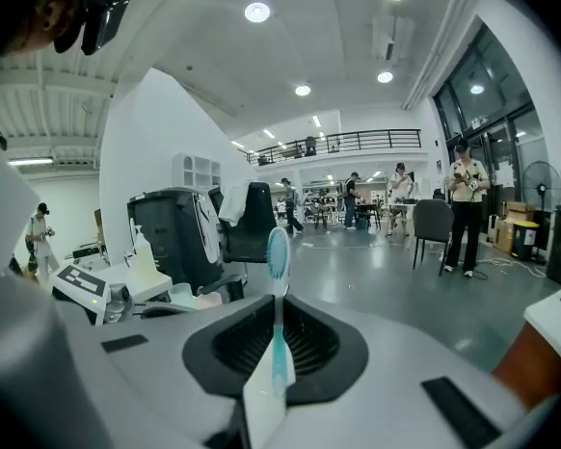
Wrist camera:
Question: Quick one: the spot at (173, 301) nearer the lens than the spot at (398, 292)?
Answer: Yes.

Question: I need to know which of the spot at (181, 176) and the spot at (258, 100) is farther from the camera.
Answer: The spot at (258, 100).

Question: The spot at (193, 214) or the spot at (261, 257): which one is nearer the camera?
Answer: The spot at (261, 257).

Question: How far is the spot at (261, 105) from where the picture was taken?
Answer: About 4.82 metres.

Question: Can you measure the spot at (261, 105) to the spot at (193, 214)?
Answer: About 5.93 metres.

